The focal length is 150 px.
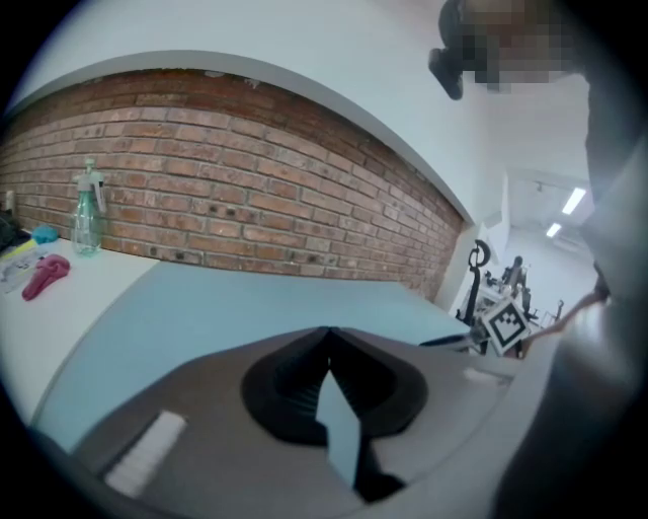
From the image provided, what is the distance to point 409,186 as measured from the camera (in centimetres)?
75.1

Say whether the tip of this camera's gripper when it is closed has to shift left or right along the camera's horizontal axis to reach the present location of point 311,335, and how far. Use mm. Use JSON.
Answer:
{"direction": "left", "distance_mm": 18}

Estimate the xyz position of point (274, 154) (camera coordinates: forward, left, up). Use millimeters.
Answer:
(446, 172, 344)

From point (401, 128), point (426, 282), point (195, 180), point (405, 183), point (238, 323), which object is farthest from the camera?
point (426, 282)

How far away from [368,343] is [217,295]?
0.430 metres

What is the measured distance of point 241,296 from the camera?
0.398m

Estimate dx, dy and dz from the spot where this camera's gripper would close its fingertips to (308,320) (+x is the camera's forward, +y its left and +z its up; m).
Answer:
(0.282, 0.056, -0.117)

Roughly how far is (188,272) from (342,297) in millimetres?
545

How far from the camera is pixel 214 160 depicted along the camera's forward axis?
1.218ft

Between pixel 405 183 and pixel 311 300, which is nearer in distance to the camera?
pixel 311 300

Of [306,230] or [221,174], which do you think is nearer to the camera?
[221,174]

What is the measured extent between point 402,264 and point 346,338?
0.972 metres

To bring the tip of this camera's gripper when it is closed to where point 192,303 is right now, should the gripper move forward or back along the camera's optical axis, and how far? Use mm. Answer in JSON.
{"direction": "forward", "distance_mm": 188}

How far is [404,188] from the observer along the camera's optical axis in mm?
739

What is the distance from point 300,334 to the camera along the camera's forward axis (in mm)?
95

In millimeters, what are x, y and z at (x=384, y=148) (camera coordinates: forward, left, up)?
(608, -273, 510)

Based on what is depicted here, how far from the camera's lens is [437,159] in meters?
0.601

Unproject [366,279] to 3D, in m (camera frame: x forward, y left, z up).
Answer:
(0.819, -0.218, -0.121)

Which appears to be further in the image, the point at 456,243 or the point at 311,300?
the point at 456,243

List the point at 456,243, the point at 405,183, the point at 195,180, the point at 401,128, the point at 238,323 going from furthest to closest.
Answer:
the point at 456,243
the point at 405,183
the point at 401,128
the point at 195,180
the point at 238,323

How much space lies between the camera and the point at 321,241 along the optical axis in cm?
62.9

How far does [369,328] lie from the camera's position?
0.423 metres

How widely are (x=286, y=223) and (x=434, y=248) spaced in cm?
116.1

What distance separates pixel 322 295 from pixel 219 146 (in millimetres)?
613

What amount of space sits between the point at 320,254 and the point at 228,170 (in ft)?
1.511

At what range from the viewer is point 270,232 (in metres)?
0.529

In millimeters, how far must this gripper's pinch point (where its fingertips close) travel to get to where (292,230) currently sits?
494
